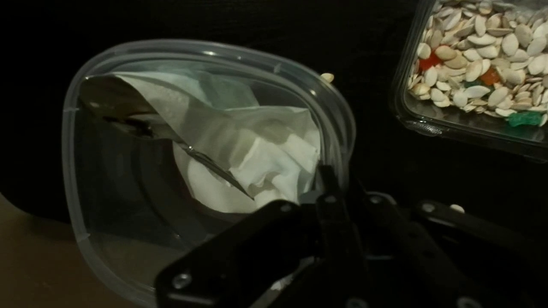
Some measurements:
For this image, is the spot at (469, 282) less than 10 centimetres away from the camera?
yes

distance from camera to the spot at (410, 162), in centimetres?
38.1

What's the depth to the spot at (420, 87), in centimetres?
32.0

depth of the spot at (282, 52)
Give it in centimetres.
36.9

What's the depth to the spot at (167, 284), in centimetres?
8.2

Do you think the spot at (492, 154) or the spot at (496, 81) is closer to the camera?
spot at (496, 81)

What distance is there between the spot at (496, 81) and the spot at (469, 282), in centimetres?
29.7

